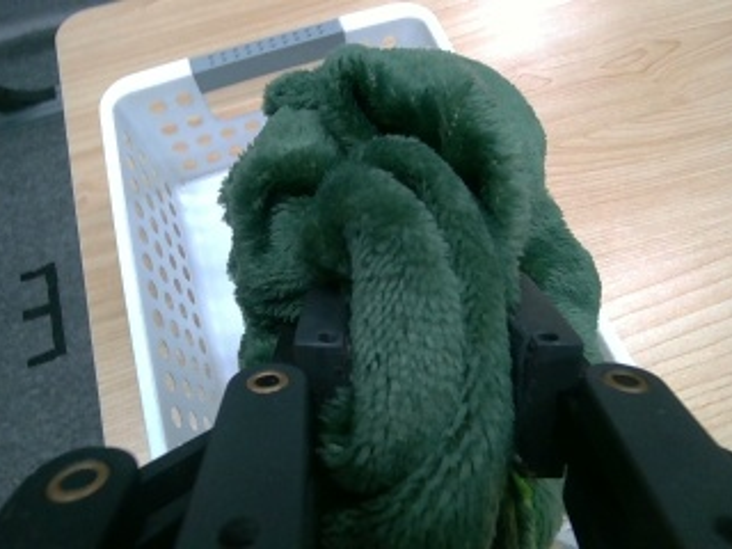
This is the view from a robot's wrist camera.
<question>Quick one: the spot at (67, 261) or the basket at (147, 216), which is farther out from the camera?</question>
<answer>As for the basket at (147, 216) and the spot at (67, 261), the farther away is the spot at (67, 261).</answer>
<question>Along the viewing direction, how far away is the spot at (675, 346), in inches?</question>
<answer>The spot at (675, 346) sits 10.1in from the camera.</answer>
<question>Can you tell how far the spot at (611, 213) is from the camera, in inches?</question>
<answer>From the lens, the spot at (611, 213) is about 11.4in away.</answer>
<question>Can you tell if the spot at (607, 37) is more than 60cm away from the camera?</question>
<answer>No.</answer>
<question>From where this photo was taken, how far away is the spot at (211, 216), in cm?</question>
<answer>The z-distance from the camera to the spot at (211, 216) is 29.3cm.</answer>
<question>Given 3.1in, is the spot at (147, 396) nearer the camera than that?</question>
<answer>No.</answer>
